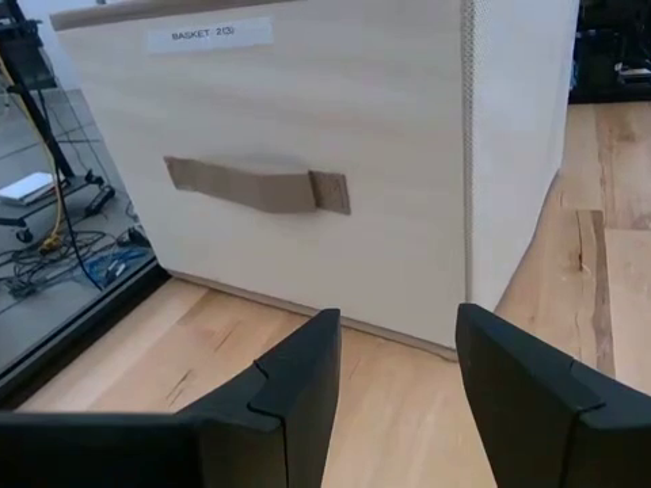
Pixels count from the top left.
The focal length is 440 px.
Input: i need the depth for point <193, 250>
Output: Roughly 36.6cm from the viewpoint.
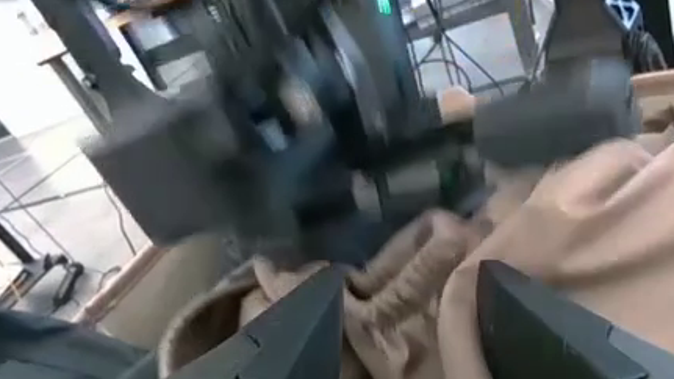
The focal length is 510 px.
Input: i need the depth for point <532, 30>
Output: Roughly 209.1cm from the viewpoint.
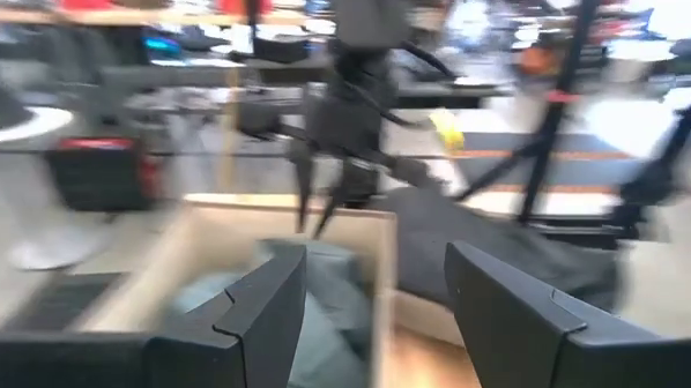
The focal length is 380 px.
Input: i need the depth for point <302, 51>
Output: Roughly 107.5cm from the viewpoint.
